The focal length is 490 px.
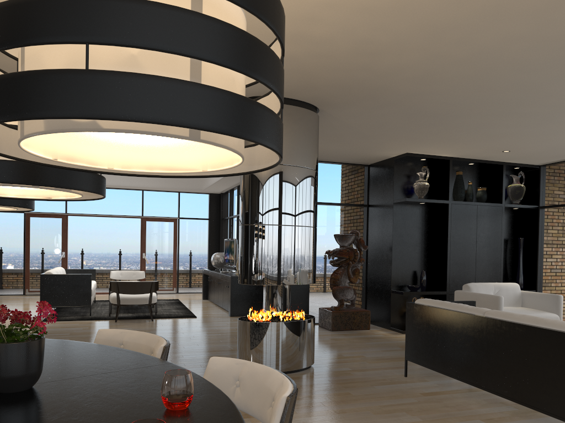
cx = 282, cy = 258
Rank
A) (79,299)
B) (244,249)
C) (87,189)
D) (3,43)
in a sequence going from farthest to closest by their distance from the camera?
(79,299), (244,249), (87,189), (3,43)

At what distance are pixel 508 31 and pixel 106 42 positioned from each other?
3.38 meters

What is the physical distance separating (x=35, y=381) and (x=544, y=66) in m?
4.14

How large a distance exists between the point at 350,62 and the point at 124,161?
10.8 ft

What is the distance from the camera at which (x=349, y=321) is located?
756 centimetres

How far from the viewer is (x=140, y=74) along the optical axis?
2.12 feet

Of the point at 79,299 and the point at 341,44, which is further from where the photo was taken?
the point at 79,299

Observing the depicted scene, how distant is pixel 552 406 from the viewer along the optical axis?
322 cm

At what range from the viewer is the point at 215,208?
1331cm

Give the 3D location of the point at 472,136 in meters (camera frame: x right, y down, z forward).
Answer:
(2.43, -1.56, 6.24)

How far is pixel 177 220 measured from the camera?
13.1 m

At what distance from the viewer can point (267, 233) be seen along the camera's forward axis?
4.75 metres

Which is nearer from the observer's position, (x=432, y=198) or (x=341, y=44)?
(x=341, y=44)

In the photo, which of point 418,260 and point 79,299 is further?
point 79,299

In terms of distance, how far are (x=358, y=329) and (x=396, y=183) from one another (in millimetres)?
2365

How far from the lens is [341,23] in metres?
3.18

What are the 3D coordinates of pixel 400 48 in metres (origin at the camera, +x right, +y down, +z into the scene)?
(0.87, -1.54, 3.57)

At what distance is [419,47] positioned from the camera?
3.54 metres

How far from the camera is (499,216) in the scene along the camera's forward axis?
7.90m

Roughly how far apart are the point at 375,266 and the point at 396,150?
6.54 feet

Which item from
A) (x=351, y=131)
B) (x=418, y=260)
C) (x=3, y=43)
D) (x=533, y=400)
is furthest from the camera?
(x=418, y=260)

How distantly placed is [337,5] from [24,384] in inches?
105

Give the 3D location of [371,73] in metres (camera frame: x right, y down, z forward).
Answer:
(0.75, -1.55, 4.07)
